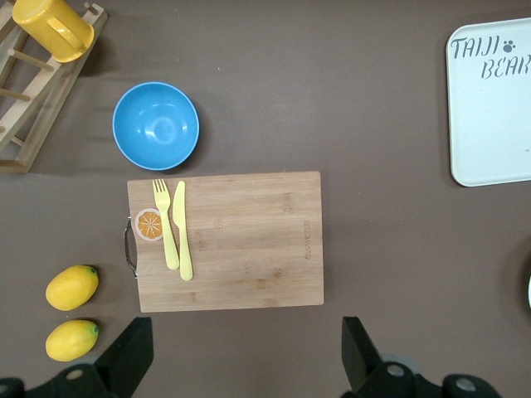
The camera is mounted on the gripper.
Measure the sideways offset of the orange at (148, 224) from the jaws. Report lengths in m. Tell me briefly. Looks like 0.196 m left.
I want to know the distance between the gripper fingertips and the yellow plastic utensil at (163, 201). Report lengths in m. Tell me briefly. Looks like 0.419 m.
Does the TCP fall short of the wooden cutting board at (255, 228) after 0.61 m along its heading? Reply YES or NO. NO
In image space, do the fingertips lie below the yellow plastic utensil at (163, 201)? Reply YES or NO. YES.
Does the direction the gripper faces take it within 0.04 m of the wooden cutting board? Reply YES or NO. YES
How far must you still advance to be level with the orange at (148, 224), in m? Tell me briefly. About 0.386 m along the axis.
